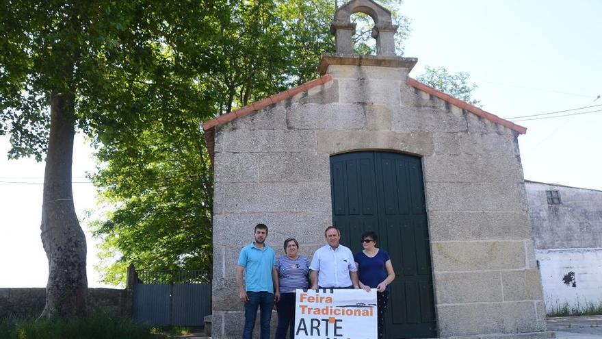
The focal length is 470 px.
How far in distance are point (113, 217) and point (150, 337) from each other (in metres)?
9.57

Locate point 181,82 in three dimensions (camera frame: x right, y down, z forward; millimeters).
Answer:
(-3476, -2530, 13664)

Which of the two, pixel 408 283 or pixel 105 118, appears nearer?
pixel 408 283

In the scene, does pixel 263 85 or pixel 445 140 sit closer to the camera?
pixel 445 140

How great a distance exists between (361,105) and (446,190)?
6.54 ft

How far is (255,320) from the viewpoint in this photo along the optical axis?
6512 mm

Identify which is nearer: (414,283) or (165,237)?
(414,283)

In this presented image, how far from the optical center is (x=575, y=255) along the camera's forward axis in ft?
68.4

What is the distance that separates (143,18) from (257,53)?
17.2ft

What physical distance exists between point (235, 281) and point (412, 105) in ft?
13.7

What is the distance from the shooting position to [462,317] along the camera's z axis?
23.8 feet

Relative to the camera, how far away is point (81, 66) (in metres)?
9.61

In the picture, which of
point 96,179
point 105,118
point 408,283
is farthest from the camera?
point 96,179

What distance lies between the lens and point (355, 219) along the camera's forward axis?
7488 millimetres

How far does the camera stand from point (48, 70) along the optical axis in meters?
9.88

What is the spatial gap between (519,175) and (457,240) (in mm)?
1662

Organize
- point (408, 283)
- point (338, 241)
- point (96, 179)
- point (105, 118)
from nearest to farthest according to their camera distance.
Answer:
point (338, 241) < point (408, 283) < point (105, 118) < point (96, 179)

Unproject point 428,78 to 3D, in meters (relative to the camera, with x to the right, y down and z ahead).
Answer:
(5.68, -4.05, 20.88)

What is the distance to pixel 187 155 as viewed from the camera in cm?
1808

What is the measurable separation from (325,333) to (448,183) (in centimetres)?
340

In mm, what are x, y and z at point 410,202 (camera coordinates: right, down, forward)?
(1793, 540, 7711)

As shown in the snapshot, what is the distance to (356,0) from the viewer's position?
8523mm

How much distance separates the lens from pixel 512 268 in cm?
754
